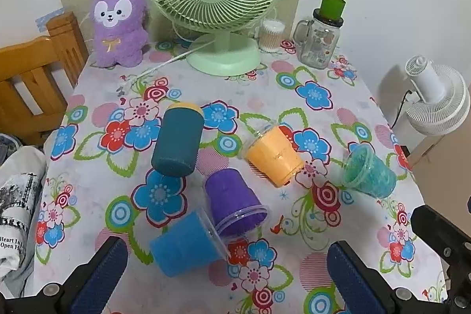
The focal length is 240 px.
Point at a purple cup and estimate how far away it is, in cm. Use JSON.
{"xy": [235, 202], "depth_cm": 28.4}
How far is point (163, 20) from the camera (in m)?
0.513
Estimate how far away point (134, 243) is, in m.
0.313
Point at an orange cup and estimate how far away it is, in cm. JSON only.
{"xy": [274, 157], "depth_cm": 33.1}
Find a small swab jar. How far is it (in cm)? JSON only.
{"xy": [271, 36], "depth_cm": 51.7}
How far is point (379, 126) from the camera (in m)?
0.459
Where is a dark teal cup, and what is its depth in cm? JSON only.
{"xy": [178, 141], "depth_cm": 34.3}
